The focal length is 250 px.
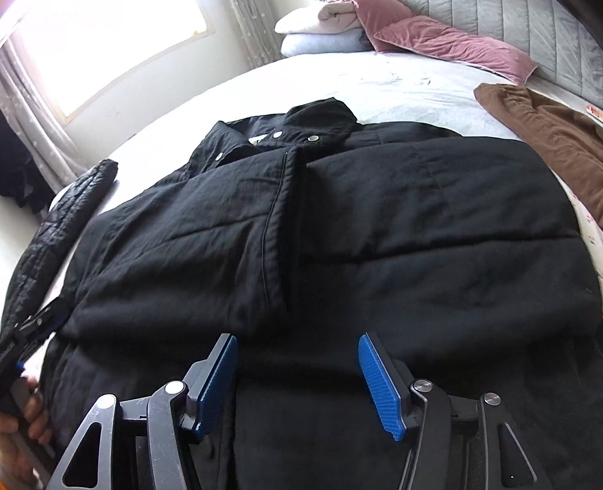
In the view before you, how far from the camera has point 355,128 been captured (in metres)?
0.277

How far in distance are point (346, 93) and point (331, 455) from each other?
1.864 ft

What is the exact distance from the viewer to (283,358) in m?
0.124

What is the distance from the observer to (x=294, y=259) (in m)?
0.149

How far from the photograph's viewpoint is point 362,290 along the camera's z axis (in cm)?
13.5

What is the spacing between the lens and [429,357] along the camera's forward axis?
0.102 meters

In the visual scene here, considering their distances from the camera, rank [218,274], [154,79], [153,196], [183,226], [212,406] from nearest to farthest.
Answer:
[212,406], [218,274], [183,226], [153,196], [154,79]

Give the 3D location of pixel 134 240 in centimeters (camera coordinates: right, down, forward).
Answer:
(-16.1, -0.9, 20.5)

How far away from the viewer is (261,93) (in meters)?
0.610

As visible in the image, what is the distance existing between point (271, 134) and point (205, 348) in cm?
25.0

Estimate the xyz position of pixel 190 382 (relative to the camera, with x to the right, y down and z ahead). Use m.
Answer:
(-0.038, 0.046, 0.070)

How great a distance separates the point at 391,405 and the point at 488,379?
0.251ft

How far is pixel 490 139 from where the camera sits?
0.179m

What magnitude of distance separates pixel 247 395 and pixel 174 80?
2.328m

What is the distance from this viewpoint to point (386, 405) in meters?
0.066

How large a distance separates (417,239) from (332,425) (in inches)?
4.48

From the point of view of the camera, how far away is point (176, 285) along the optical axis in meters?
0.150

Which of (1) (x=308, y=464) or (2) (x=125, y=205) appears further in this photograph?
(2) (x=125, y=205)

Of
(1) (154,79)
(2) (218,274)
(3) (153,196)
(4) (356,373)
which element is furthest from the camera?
(1) (154,79)

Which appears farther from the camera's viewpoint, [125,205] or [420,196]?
[125,205]

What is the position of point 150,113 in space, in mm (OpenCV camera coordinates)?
(-1233, -1133, 1609)
